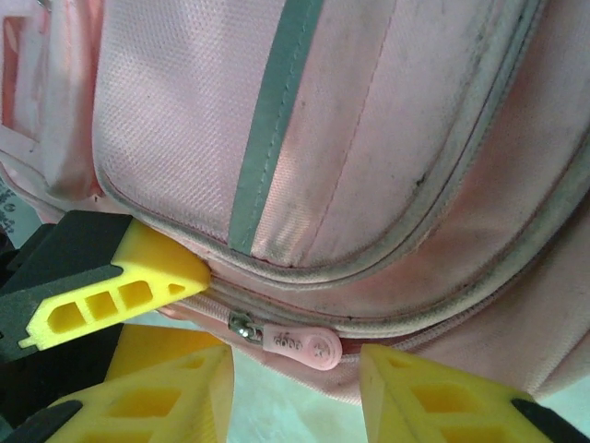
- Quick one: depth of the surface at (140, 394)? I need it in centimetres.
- approximately 7.0 cm
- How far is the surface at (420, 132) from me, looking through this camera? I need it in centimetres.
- approximately 8.8 cm
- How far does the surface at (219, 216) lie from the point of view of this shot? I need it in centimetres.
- approximately 12.4 cm
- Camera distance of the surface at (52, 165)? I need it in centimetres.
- approximately 17.9 cm
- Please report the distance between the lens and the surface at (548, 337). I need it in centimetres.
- approximately 8.6 cm
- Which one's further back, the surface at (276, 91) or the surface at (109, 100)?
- the surface at (109, 100)
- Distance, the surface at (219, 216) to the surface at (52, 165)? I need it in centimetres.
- approximately 11.4 cm
